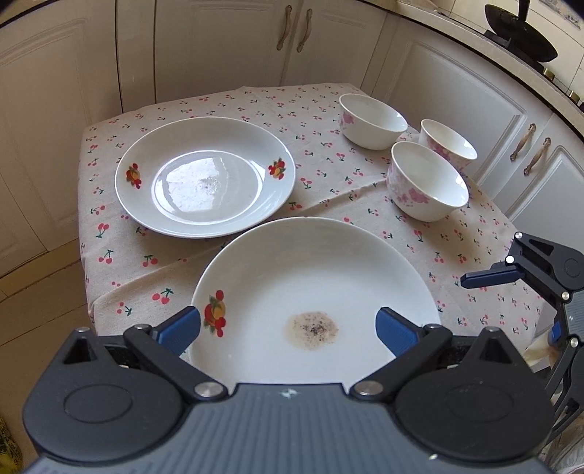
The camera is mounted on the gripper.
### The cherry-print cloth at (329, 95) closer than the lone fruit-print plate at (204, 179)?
nope

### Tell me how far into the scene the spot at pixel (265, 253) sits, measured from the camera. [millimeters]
around 203 millimeters

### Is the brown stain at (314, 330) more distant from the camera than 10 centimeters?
yep

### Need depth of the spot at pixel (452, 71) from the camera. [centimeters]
around 59.9 centimeters

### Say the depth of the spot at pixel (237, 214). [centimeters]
around 25.1 centimeters

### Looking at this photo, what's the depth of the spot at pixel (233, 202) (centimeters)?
around 26.2 centimeters

